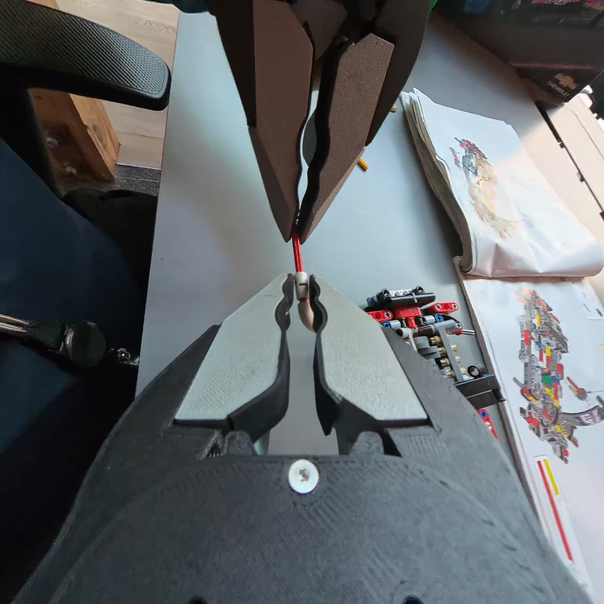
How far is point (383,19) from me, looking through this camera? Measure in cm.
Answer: 10.7 centimeters
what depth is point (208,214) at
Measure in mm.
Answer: 204 millimeters
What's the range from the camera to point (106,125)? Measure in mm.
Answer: 872 millimeters
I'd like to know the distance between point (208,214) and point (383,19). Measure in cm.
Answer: 15.4 centimeters
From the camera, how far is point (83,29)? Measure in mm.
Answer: 242 millimeters
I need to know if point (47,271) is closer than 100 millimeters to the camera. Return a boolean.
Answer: False
